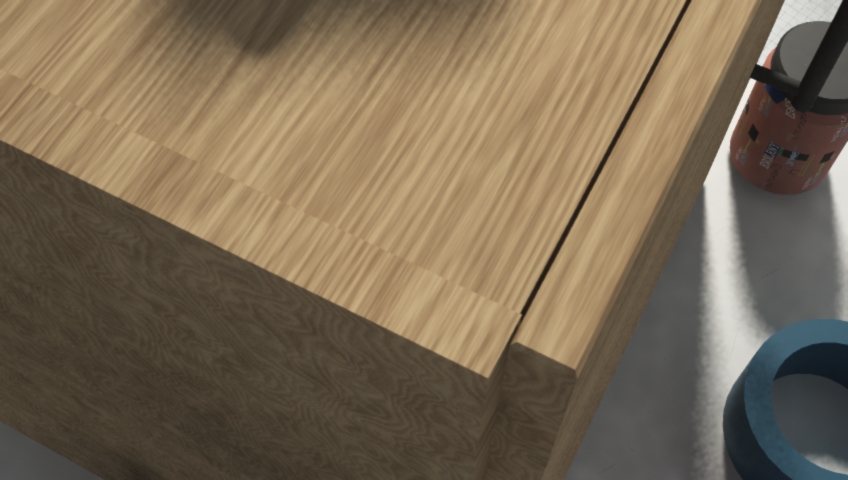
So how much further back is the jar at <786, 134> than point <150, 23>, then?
Depth-wise, the jar at <786, 134> exceeds point <150, 23> by 41.3 cm.

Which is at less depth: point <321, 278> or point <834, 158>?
Measured from the camera, the closer of point <321, 278> and point <834, 158> is point <321, 278>.

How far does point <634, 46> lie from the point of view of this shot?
Point <634, 46> lies at roughly 23.7 cm from the camera.

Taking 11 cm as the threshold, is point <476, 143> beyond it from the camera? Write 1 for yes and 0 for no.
1

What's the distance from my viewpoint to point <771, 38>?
The distance from the camera to point <771, 38> is 158.0 cm.

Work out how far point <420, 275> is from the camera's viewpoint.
From where the picture was taken, point <420, 275> is about 20.9 cm away.

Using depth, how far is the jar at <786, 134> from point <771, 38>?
The jar at <786, 134> and point <771, 38> sit about 99.9 cm from each other.

